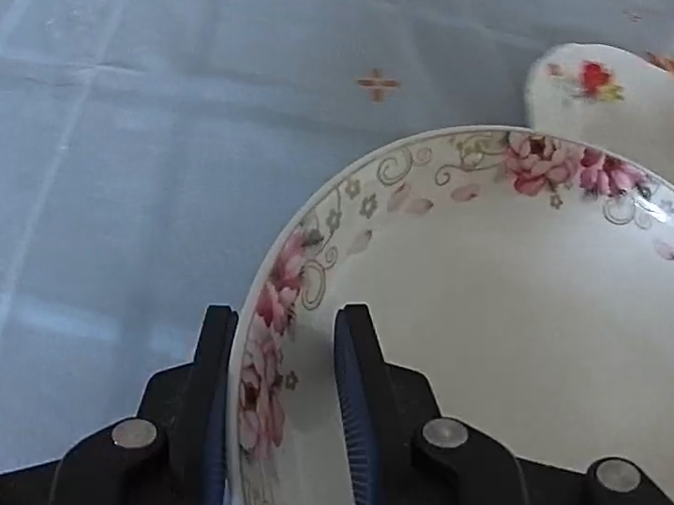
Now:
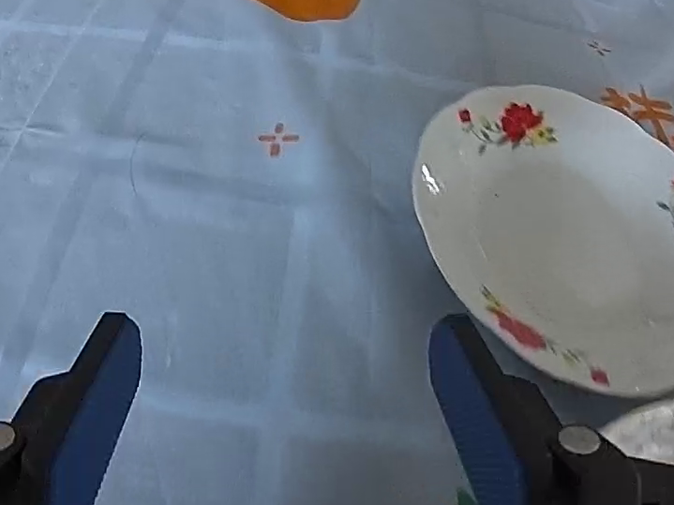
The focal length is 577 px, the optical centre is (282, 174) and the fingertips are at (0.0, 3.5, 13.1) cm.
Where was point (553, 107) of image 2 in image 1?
[620, 67]
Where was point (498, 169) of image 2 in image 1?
[584, 122]
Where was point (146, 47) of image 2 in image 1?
out of view
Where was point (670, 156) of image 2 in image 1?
out of view
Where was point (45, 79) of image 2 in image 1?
[109, 15]
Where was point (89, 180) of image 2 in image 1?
[188, 123]
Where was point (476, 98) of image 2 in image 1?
[561, 54]
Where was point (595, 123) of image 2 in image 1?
[657, 84]
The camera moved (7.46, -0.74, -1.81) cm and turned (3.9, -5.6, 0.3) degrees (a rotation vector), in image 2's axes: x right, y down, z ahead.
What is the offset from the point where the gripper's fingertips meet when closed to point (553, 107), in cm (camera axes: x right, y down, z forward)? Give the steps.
Same point in image 1: (620, 67)
Lens distortion: too large to triangulate
Depth by eye ≈ 29.1 cm
Right of the camera ≈ 14.9 cm
Down from the camera ≈ -3.7 cm
Offset = (right, down, depth) - fingertips = (14.9, -3.7, 29.1) - (0.0, 3.5, 13.1) = (14.9, -7.2, 16.0) cm
Would the fingertips close on that exact spot? no
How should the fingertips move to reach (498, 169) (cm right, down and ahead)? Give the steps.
Same point in image 1: (584, 122)
Lens distortion: too large to triangulate
Depth by eye ≈ 28.0 cm
Right of the camera ≈ 11.0 cm
Down from the camera ≈ -0.3 cm
Offset = (right, down, depth) - fingertips = (11.0, -0.3, 28.0) - (0.0, 3.5, 13.1) = (11.0, -3.8, 14.9) cm
Would the fingertips close on that exact spot? no
